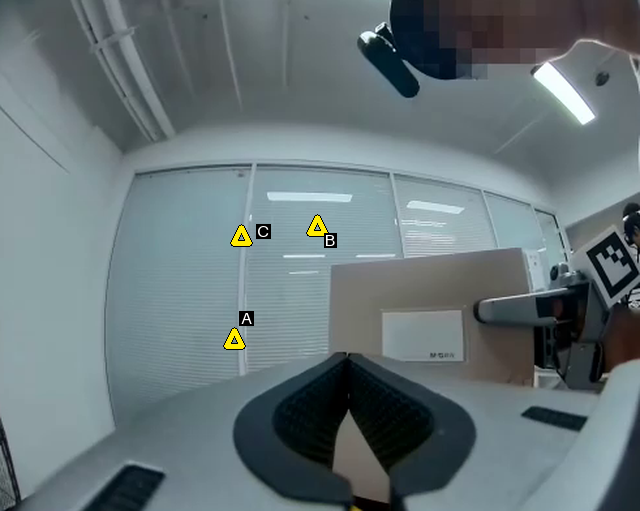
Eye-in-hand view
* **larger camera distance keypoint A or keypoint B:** keypoint B
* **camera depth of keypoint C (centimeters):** 131
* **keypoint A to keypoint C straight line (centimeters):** 66
